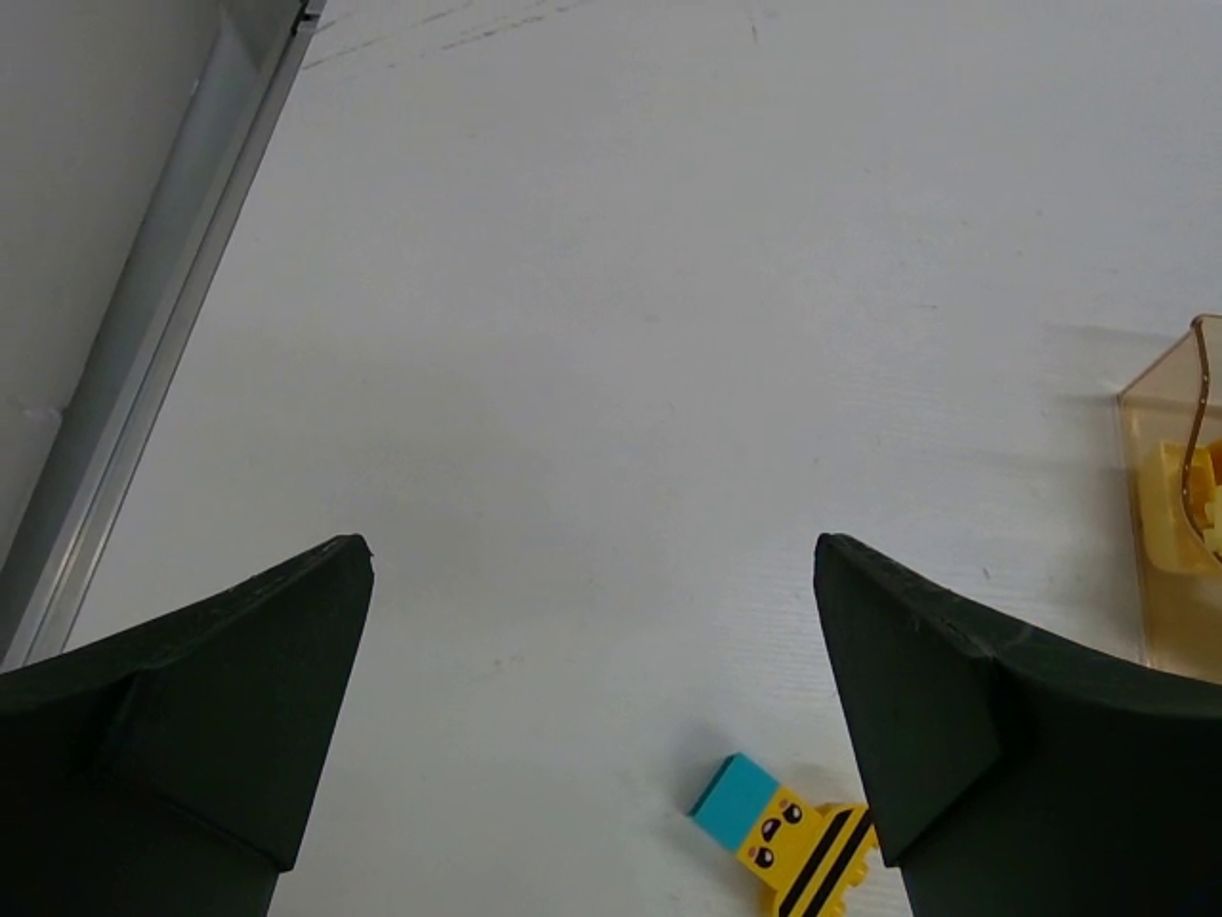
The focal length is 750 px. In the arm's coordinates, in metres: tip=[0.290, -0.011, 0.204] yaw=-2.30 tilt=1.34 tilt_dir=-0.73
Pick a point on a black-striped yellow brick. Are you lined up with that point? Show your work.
Black-striped yellow brick: at (820, 864)
Where the gripper would land if lowered vertically: (609, 703)
Offset right in the image ≈ 0.077 m
Offset up in the image ≈ -0.062 m
Image right, in the arm's axes = (cos(yaw), sin(yaw)) = (cos(-2.30), sin(-2.30)) = (-0.666, -0.746)
Image up, in the arm's axes = (-sin(yaw), cos(yaw)) = (0.746, -0.666)
Move = offset right × image right + offset up × image up = 0.077 × (-0.666, -0.746) + (-0.062) × (0.746, -0.666) = (-0.098, -0.016) m
New position = tip + move = (0.290, -0.011) + (-0.098, -0.016) = (0.192, -0.027) m
Length of the move = √((-0.098)² + (-0.016)²) = 0.099 m
Lined up (within 0.02 m)? 0.099 ≥ 0.02, so no
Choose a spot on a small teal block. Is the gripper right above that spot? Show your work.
Small teal block: at (732, 799)
Where the gripper would land if lowered vertically: (609, 703)
Offset right in the image ≈ 0.047 m
Offset up in the image ≈ -0.040 m
Image right, in the arm's axes = (cos(yaw), sin(yaw)) = (cos(-2.30), sin(-2.30)) = (-0.666, -0.746)
Image up, in the arm's axes = (-sin(yaw), cos(yaw)) = (0.746, -0.666)
Move = offset right × image right + offset up × image up = 0.047 × (-0.666, -0.746) + (-0.040) × (0.746, -0.666) = (-0.061, -0.008) m
New position = tip + move = (0.290, -0.011) + (-0.061, -0.008) = (0.229, -0.019) m
Length of the move = √((-0.061)² + (-0.008)²) = 0.062 m
Lined up (within 0.02 m)? 0.062 ≥ 0.02, so no
